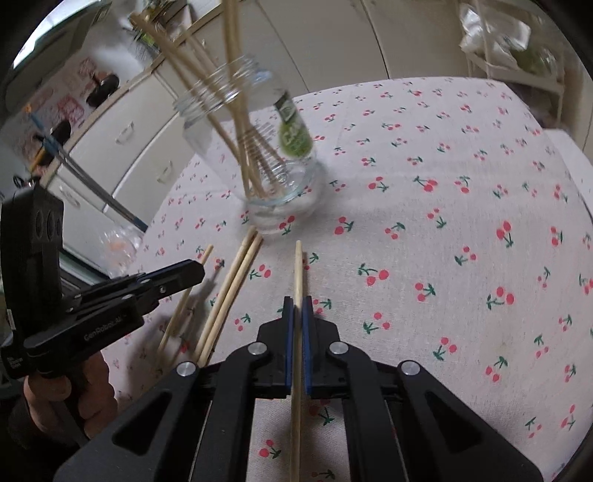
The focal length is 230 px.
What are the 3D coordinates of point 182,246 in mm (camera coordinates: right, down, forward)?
(-126, -2, 227)

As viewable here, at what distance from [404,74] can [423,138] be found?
832 mm

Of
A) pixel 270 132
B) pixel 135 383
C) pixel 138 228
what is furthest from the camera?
pixel 138 228

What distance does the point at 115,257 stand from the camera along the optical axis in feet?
1.945

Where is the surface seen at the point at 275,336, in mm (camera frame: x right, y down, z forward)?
(-9, 36, 90)

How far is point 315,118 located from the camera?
0.244m

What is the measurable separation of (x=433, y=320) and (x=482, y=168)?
0.401 feet

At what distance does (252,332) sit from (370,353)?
0.250 feet

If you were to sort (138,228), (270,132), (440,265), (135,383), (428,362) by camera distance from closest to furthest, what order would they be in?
(428,362) < (440,265) < (270,132) < (135,383) < (138,228)

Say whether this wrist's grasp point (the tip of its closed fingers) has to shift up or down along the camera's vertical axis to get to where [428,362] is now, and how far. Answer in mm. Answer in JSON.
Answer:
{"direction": "down", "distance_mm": 20}

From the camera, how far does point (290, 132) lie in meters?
0.140

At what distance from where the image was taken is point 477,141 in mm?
133

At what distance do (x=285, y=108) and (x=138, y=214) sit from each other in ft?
3.766

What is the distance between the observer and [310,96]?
0.933 ft

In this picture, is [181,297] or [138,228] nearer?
[181,297]

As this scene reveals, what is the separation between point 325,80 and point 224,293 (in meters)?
1.012

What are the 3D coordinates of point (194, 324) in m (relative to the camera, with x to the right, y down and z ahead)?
(-0.085, 0.062, 0.165)

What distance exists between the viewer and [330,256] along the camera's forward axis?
5.78 inches

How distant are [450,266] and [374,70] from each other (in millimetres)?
956

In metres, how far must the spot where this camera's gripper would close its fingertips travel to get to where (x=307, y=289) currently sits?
0.018

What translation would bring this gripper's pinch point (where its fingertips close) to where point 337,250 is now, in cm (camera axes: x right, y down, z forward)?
(2.5, -3.5, 1.7)

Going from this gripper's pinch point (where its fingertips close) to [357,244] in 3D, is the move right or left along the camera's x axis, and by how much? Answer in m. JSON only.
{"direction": "right", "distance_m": 0.037}

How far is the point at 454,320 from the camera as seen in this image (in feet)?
0.307

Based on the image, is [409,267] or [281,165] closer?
[409,267]

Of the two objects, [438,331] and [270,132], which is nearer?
[438,331]

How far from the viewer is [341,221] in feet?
0.513

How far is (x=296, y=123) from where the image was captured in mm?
144
